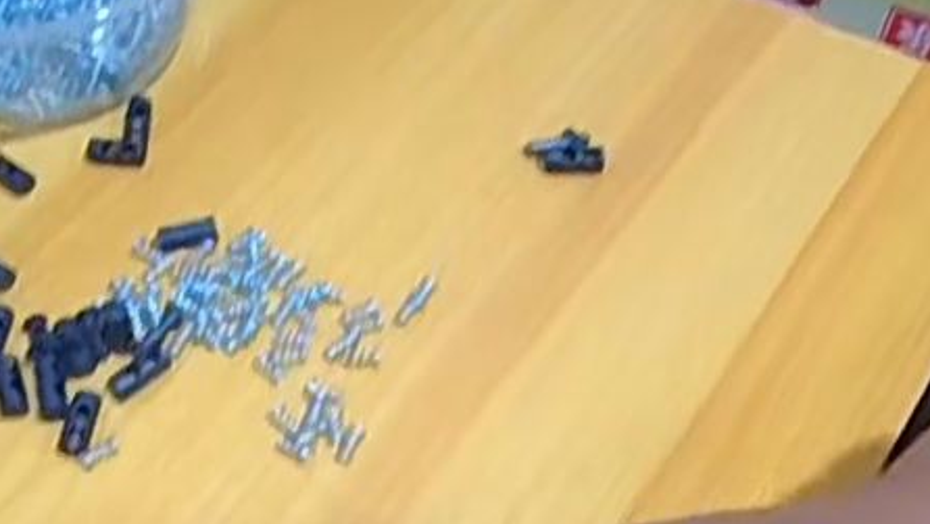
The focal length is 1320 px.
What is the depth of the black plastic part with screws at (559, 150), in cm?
41.6
